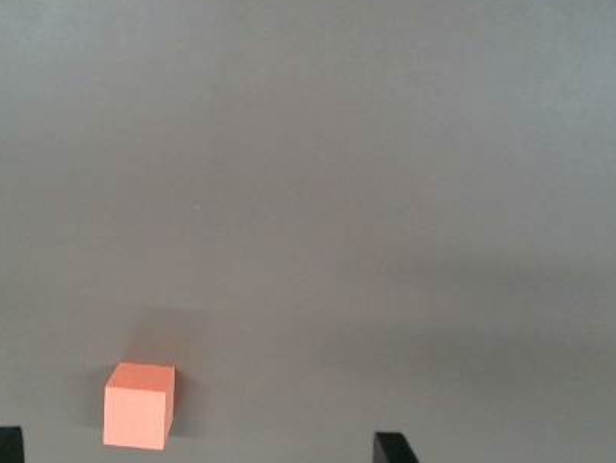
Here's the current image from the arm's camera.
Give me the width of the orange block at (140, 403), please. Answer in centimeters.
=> 6.7 cm
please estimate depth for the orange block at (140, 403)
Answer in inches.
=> 22.7 in
